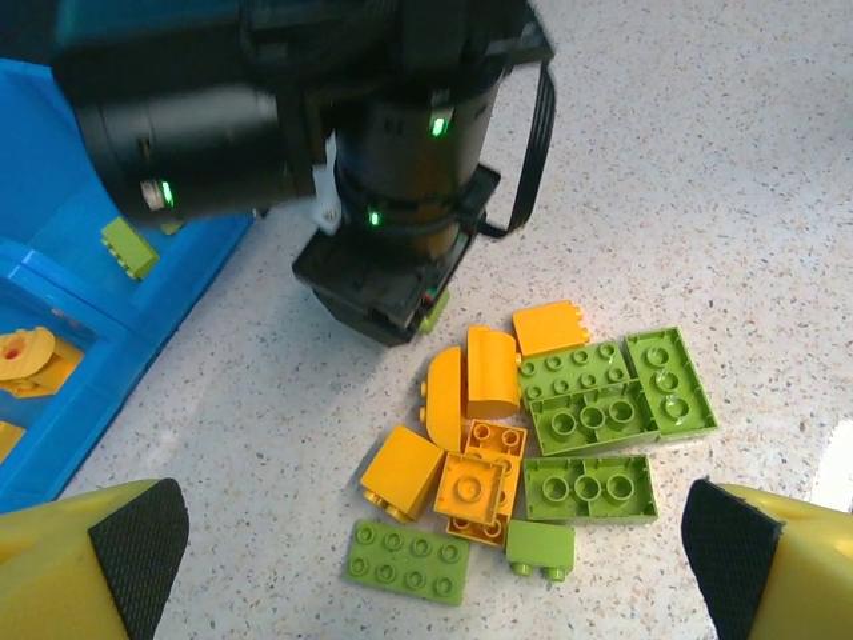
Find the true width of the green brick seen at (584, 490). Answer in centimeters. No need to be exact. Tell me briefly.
The green brick seen at (584, 490) measures 3 centimeters across.
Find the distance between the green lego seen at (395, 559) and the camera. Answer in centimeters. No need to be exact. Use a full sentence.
From the viewpoint of this photo, the green lego seen at (395, 559) is 28 centimeters away.
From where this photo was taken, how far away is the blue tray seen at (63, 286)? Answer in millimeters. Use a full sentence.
Relative to the camera, the blue tray seen at (63, 286) sits at a depth of 306 millimeters.
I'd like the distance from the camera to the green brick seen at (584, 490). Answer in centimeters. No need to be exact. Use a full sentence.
In camera coordinates, the green brick seen at (584, 490) has a depth of 27 centimeters.
